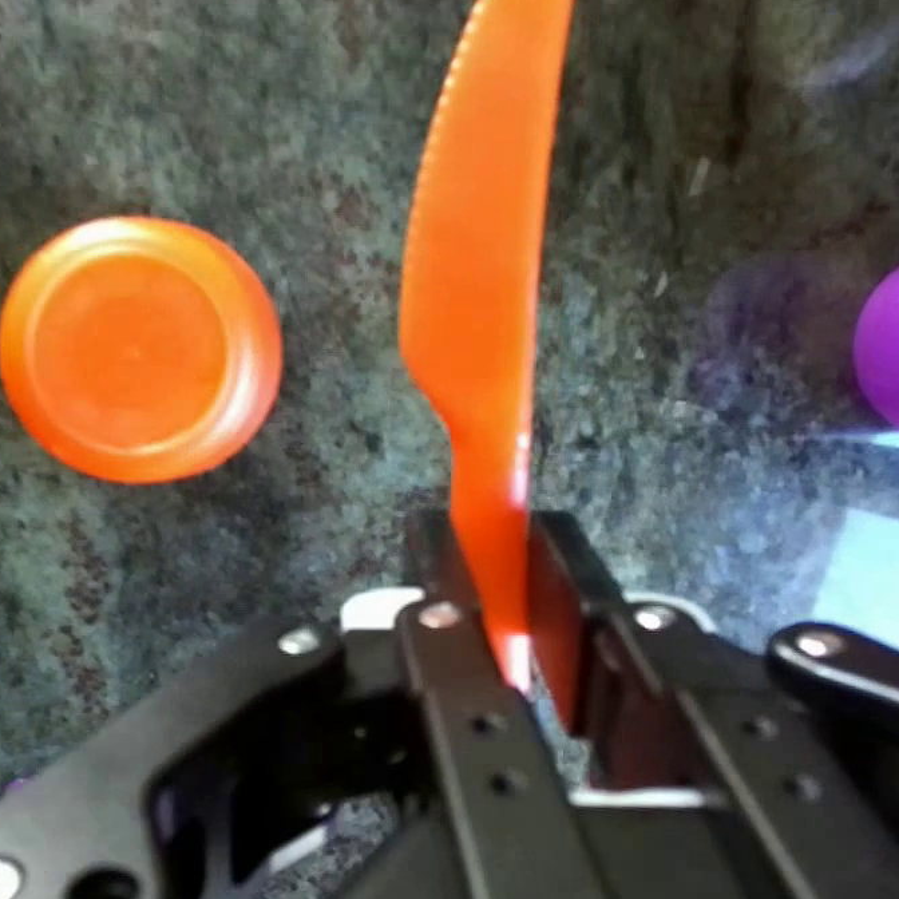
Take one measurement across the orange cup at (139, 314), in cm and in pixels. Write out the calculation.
Actual span ≈ 5.9 cm
Edges: (139, 216), (139, 484)
Apparent span = 484 - 216 = 268 px
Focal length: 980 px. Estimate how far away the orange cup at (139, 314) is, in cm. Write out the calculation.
Distance from the camera = focal length * actual span / apparent span = 980 * 5.9 / 268 = 21.6 cm
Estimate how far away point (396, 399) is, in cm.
30.5
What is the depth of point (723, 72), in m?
0.30
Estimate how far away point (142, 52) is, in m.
0.28
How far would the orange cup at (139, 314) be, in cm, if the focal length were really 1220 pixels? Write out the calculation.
Distance from the camera = focal length * actual span / apparent span = 1220 * 5.9 / 268 = 26.9 cm
